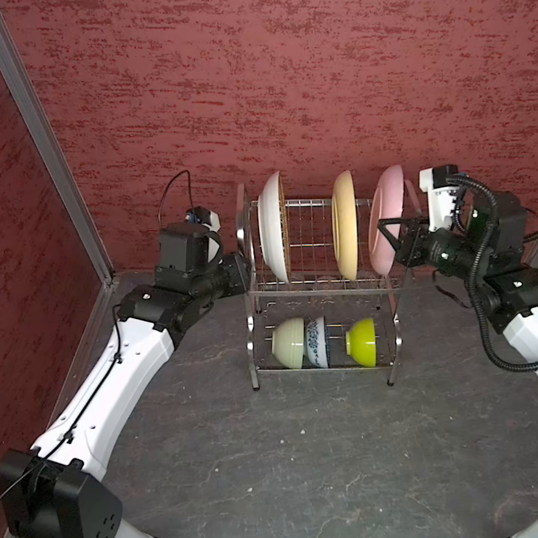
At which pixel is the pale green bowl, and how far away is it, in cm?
(288, 335), 91.8 cm
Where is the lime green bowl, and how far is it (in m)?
(361, 335), 0.951 m
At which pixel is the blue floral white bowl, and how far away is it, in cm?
(317, 346), 91.5 cm
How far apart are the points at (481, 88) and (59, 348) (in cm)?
107.8
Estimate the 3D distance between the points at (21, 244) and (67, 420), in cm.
61.1
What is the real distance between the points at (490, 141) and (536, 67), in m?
0.154
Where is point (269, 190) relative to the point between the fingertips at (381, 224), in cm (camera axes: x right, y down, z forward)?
-18.7, -6.0, 1.2
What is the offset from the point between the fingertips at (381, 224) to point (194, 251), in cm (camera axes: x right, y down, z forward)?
-27.7, 6.4, -13.9
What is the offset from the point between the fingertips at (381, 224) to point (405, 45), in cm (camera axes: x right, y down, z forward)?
5.7, -34.2, 7.4
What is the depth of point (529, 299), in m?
0.527
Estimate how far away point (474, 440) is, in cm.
93.0
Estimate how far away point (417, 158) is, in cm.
98.4
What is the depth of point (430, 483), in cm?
87.4
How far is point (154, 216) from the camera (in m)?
1.119
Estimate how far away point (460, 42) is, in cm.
80.6
